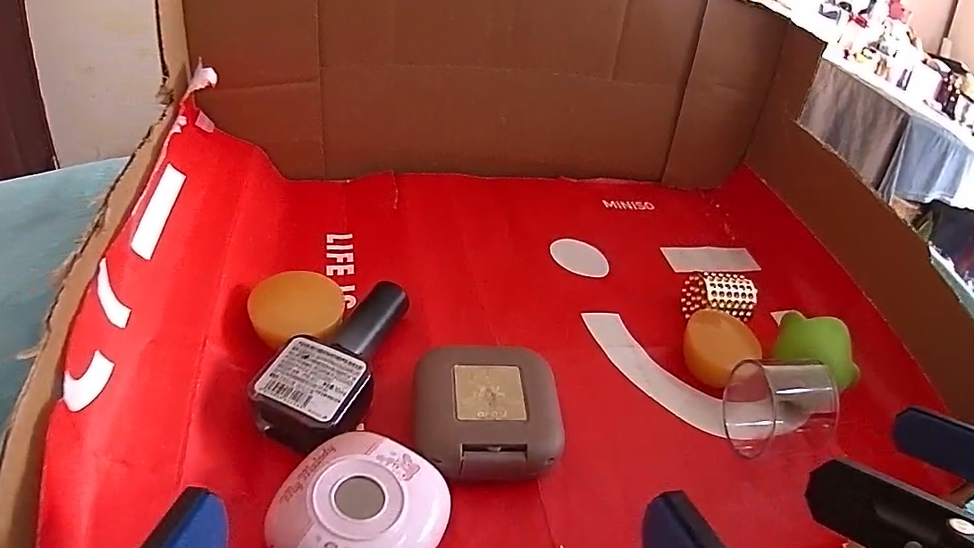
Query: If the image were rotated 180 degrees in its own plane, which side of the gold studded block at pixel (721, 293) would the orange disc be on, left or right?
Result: Right.
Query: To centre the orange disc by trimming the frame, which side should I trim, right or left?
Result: Right.
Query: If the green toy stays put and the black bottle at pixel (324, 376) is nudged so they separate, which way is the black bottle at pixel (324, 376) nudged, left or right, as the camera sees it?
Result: Left.
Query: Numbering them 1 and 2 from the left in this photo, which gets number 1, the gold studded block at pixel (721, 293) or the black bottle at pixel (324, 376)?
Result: The black bottle.
